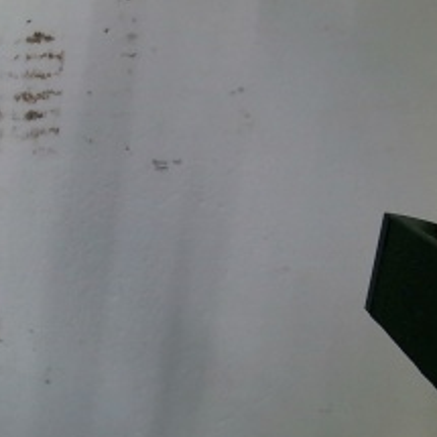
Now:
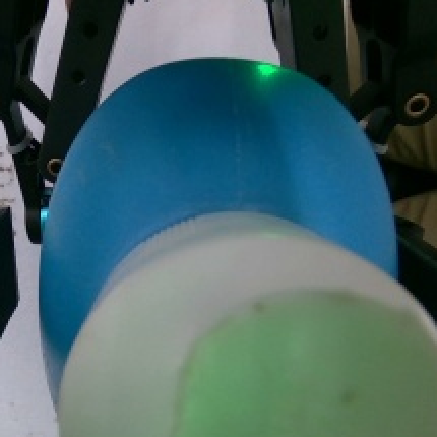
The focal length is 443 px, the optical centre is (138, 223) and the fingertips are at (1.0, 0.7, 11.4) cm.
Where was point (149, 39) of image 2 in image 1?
out of view
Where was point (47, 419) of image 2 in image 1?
[69, 355]
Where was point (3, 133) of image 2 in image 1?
[57, 14]
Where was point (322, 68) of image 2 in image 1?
out of view
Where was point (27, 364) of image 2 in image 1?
[54, 288]
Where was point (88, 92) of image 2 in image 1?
out of view
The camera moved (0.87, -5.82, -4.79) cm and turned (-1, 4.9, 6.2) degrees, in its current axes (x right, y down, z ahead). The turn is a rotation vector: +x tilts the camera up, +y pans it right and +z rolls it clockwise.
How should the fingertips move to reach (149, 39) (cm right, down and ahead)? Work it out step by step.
In image 1: out of view, so can't triangulate
Depth by eye: about 29.0 cm
Right of the camera = (x - centre x) * depth / focal length = (149 - 138) * 29.0 / 443 = 0.7 cm
Down from the camera = (y - centre y) * depth / focal length = (39 - 223) * 29.0 / 443 = -12.0 cm
From the fingertips = (right, down, depth) - fingertips = (0.7, -12.0, 29.0) - (1.0, 0.7, 11.4) = (-0.3, -12.7, 17.6) cm
Between the fingers? no
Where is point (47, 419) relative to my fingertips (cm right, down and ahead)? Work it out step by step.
In image 1: (69, 355)
Lens distortion: small
Corrected for the turn = (69, 355) rotated by (1, -4.9, -6.2) degrees = (45, 357)
Disparity in y = 357 - 419 = -62 px
Pixels from centre = 357 - 223 = 134 px
Depth = (focal length * move down - pixels from centre * move ahead) / disparity = (443 * (-5.82) - 134 * (-4.79)) / (-62) = (-2578.26 - (-641.86)) / (-62) = -1936.4 / (-62) = 31.2 cm
Right of the camera: about -6.5 cm
Down from the camera: about 14.0 cm
From the fingertips = (right, down, depth) - fingertips = (-6.5, 14.0, 31.2) - (1.0, 0.7, 11.4) = (-7.5, 13.3, 19.8) cm
Between the fingers? no
